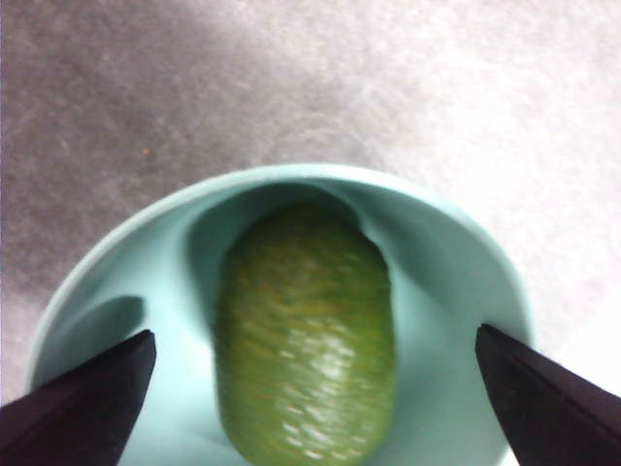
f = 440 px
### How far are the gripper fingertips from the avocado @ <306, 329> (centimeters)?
1.4 centimeters.

